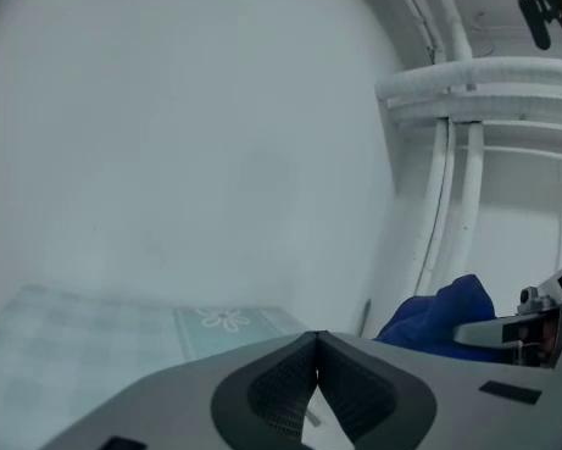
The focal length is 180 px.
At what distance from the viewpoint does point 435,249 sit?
0.685 m

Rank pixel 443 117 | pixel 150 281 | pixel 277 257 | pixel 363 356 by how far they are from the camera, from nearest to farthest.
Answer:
pixel 363 356 → pixel 150 281 → pixel 277 257 → pixel 443 117

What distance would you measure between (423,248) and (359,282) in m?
0.433

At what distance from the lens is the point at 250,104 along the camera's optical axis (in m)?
0.542

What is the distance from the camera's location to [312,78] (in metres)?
0.643

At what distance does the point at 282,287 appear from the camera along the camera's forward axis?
69.4 cm

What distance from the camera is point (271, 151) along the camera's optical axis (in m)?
0.607

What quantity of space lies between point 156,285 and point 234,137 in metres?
0.477

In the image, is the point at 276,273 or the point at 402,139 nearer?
the point at 276,273

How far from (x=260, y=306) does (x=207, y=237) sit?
317mm

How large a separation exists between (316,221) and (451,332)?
644 millimetres

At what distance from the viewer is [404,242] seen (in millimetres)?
1010

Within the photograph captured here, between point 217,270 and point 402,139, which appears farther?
point 402,139

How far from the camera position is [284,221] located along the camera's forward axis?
668 millimetres

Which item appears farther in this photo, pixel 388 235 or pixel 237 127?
pixel 388 235

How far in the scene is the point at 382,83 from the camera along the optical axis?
83.5 centimetres

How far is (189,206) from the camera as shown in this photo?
0.498 m

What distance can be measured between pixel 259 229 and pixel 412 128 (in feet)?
4.293

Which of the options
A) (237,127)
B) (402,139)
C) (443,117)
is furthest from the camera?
(402,139)

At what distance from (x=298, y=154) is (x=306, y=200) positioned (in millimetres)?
178

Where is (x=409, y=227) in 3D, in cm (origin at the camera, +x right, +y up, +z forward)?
(82.2, -0.3, 101.2)

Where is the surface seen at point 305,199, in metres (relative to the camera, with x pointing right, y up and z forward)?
(0.093, 0.100, 0.708)

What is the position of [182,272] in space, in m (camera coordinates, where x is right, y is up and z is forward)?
(-0.286, -0.130, 0.501)
